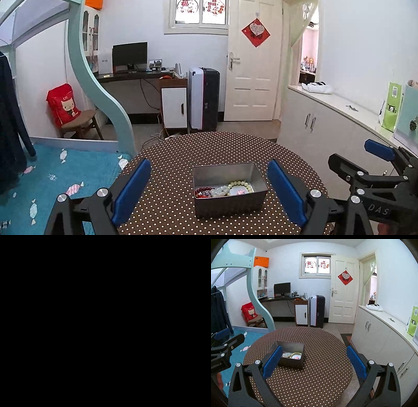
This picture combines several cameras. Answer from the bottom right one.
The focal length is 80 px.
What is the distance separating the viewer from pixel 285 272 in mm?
1857

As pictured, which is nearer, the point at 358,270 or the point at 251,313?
the point at 251,313

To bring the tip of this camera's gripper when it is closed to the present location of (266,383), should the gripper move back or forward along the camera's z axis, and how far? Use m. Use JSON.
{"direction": "back", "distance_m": 0.089}

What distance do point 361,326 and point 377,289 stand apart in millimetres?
875

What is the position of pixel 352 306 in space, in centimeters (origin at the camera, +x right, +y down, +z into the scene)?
(111.9, -50.6, 213.5)

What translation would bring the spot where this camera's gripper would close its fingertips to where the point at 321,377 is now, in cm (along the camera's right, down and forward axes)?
(2.6, 17.0, 12.6)

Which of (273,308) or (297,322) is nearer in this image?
(297,322)

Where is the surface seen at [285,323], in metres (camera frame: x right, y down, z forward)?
(-0.881, -0.002, 2.359)

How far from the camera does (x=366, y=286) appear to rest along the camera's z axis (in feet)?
6.18

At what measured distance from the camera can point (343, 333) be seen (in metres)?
1.88

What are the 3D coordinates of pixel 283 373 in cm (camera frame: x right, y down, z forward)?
(-12.3, 20.4, 25.7)

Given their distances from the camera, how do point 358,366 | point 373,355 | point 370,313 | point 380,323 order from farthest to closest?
point 370,313 > point 373,355 > point 380,323 > point 358,366

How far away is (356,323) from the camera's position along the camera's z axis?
1268 mm

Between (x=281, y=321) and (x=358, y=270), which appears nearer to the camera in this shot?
(x=358, y=270)

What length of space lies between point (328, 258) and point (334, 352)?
2523 mm

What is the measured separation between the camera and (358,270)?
1658mm

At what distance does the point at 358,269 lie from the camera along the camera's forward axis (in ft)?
5.41

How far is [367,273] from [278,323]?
3.03 metres

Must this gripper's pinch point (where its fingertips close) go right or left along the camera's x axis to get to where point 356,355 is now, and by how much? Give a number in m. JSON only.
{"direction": "right", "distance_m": 0.049}

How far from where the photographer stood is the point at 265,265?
4.969 ft

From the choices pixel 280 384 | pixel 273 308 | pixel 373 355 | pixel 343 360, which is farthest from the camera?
pixel 273 308

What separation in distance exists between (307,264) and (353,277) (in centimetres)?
138.0

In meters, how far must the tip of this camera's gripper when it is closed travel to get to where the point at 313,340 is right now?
0.35

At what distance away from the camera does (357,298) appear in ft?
6.67

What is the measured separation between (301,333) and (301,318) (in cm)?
128.7

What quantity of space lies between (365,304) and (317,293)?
5.103ft

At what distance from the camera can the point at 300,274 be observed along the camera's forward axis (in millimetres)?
1911
